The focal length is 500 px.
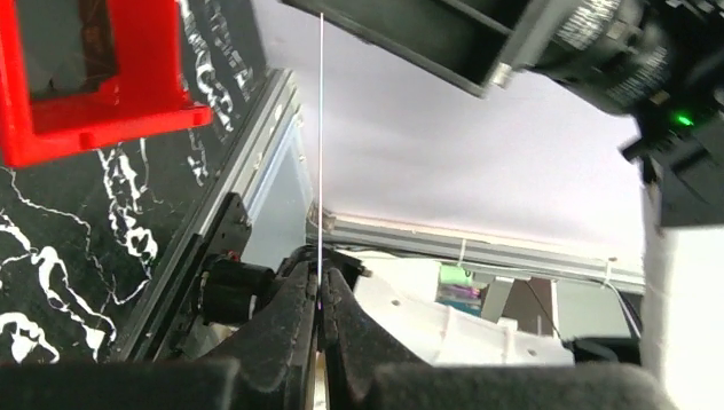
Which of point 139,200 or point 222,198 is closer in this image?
point 139,200

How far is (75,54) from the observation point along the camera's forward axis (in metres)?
0.274

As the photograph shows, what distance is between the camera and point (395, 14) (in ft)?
0.597

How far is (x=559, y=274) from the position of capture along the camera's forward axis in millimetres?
767

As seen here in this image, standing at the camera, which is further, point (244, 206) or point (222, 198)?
point (244, 206)

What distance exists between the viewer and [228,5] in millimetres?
452

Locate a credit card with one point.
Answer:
[320,142]

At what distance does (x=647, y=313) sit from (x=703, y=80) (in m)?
0.168

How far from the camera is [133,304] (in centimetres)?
36.6

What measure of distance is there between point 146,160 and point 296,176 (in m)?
0.344

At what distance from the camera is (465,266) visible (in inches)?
30.97

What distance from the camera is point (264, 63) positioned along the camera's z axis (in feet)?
1.795

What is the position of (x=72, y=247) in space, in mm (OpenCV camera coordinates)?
(-181, 27, 296)

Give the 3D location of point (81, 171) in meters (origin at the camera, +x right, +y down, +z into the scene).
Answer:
(-0.176, -0.021, 0.297)

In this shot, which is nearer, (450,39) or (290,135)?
(450,39)

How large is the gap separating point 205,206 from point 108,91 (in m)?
0.174

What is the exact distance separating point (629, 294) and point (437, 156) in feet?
1.311

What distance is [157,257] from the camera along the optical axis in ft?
1.284
